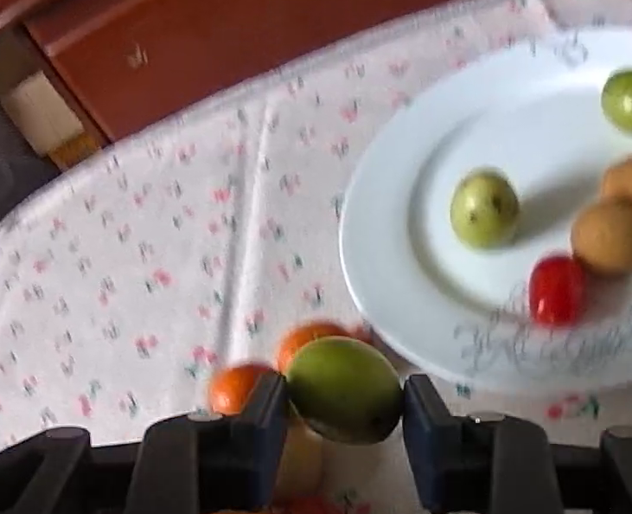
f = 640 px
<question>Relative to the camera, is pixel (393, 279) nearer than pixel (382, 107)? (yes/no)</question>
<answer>yes</answer>
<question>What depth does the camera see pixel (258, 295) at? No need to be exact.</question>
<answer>30 cm</answer>
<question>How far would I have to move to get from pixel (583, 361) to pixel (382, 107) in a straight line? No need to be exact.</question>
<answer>21 cm</answer>
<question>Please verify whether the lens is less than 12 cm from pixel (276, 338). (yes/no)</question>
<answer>no</answer>
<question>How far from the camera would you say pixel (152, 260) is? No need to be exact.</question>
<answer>37 cm</answer>
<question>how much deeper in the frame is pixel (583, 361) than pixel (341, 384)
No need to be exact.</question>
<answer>5 cm</answer>
